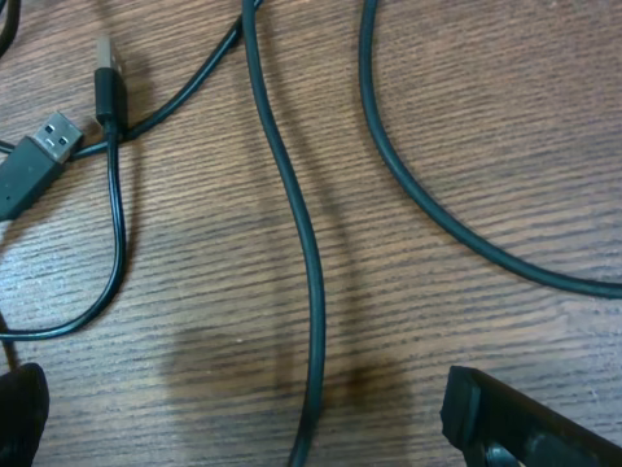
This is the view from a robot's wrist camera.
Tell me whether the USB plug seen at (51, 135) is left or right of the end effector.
Left
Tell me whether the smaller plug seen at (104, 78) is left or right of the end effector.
Left
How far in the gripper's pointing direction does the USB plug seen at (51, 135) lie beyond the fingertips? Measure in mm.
64 mm
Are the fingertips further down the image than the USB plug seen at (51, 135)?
Yes
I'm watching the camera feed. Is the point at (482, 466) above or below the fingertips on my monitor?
Below
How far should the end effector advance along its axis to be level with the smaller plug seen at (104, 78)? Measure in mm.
67 mm
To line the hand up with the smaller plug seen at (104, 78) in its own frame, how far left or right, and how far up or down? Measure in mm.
47 mm left and 61 mm up
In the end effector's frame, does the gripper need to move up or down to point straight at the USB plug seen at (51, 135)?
Up
